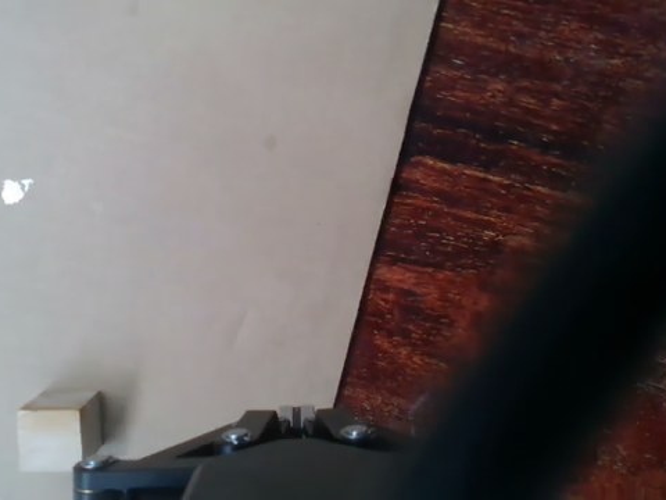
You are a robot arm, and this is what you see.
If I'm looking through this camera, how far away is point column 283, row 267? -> Around 13 in.
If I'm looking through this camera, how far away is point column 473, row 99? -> Around 13 in.
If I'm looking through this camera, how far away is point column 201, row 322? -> Around 13 in.
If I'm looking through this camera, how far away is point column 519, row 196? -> Around 13 in.
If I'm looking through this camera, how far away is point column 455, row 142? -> Around 13 in.
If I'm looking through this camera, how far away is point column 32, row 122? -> Around 12 in.
